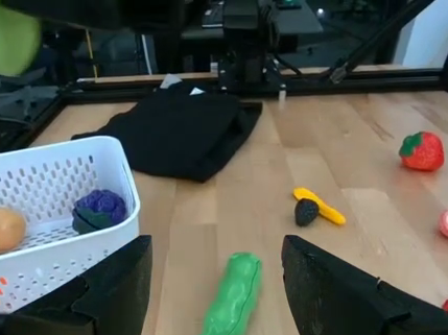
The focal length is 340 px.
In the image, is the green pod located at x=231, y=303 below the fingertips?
yes
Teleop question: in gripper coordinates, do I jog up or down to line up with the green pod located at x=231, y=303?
down
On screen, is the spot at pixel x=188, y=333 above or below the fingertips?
below
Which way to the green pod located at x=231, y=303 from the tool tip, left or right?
right
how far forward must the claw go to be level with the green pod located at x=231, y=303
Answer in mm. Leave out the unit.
96
